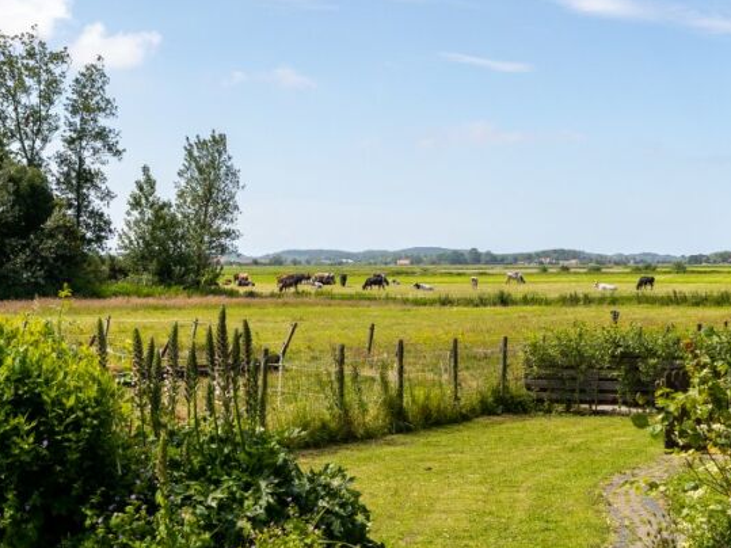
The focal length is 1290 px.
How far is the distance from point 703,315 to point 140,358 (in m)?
41.9

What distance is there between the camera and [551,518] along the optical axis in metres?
13.8

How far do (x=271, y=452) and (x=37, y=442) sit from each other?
5.87 ft

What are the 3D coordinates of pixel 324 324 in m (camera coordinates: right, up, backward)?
(-1.55, -1.91, -48.30)

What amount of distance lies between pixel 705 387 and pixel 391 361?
1846cm

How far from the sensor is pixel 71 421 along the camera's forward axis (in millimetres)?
9253

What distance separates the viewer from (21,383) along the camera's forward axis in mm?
9224

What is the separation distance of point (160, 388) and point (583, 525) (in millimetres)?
5113

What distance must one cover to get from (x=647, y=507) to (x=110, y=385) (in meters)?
7.16

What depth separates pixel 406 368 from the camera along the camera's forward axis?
2722cm

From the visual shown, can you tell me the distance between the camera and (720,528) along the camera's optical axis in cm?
789

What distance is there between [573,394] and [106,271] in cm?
5623

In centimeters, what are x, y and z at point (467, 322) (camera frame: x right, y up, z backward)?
(378, -181, -4883)

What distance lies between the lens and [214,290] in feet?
260

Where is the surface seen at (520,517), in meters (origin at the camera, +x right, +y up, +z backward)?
(1.63, -2.59, -13.84)

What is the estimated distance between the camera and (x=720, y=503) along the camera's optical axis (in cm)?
791

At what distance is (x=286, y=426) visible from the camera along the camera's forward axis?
58.0 feet

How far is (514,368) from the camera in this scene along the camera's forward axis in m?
26.2
